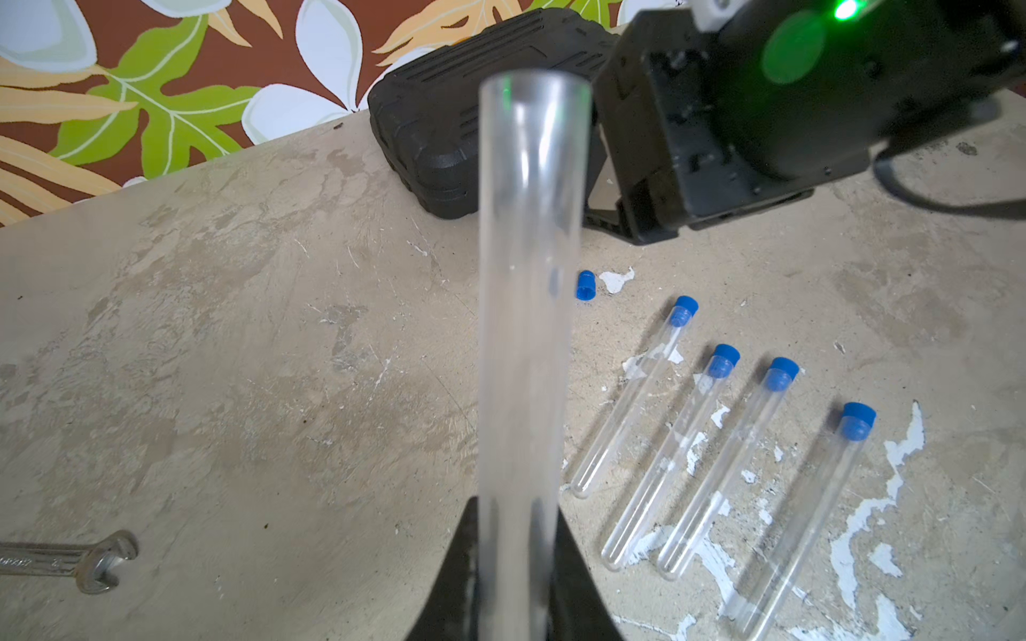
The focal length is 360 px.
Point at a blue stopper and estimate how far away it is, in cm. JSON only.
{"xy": [721, 366], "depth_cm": 25.1}
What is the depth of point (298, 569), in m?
0.211
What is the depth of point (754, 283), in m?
0.297
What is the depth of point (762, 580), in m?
0.205
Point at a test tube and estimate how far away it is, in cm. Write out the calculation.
Location: (671, 459)
Edges: (609, 568), (733, 348)
Apparent size = √((733 − 609)² + (568 − 348)²) = 253 px
True size ≈ 15.9 cm
Depth = focal length × true size ÷ apparent size = 360 × 15.9 ÷ 253 = 22.6 cm
